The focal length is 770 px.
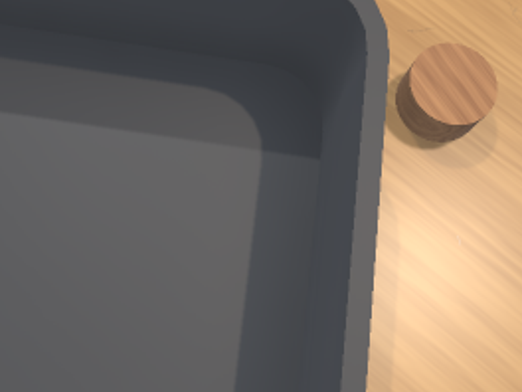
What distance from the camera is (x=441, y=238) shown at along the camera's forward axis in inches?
13.44

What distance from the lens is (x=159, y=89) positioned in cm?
34.1

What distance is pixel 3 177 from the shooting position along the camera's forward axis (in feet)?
1.051

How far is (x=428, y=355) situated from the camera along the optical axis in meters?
0.326

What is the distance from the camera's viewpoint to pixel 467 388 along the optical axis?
32.4cm

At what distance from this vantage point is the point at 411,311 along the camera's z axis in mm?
330
